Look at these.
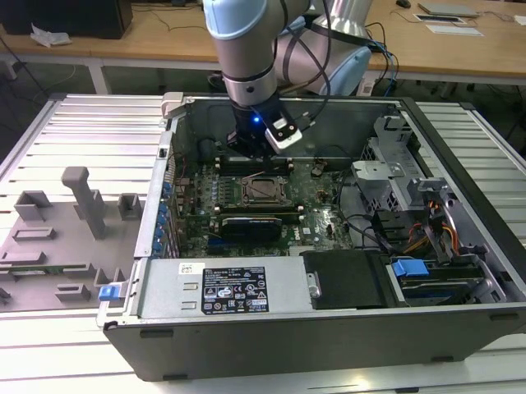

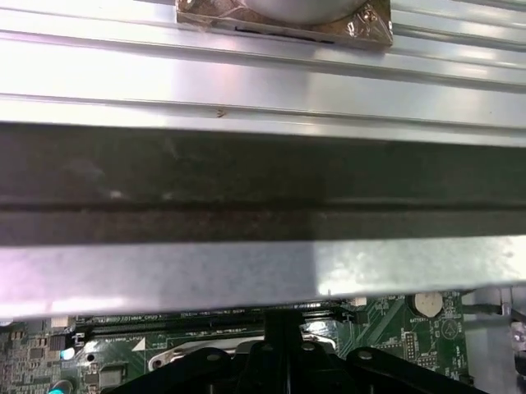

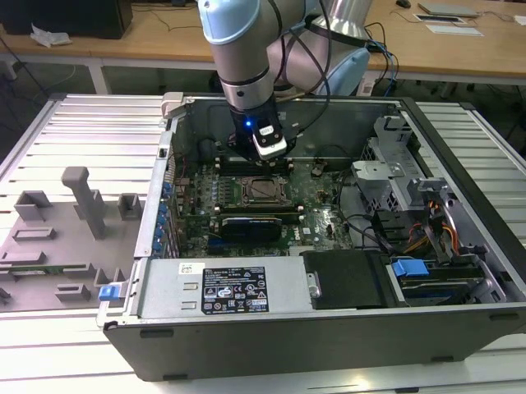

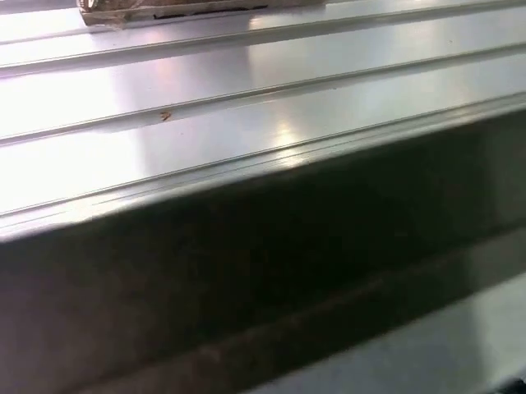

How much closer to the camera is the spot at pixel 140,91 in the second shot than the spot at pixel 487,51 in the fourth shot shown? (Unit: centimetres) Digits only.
3.9
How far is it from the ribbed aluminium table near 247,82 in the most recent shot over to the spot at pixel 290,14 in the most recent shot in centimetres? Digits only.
6.0
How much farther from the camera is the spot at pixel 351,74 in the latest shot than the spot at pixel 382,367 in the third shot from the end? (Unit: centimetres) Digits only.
11.6
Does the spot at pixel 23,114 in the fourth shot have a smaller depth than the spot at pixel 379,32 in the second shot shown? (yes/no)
Yes.
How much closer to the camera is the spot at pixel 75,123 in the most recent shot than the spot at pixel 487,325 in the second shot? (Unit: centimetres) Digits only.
5.2
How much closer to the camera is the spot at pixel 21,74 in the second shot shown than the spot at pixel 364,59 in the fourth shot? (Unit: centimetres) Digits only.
3.0
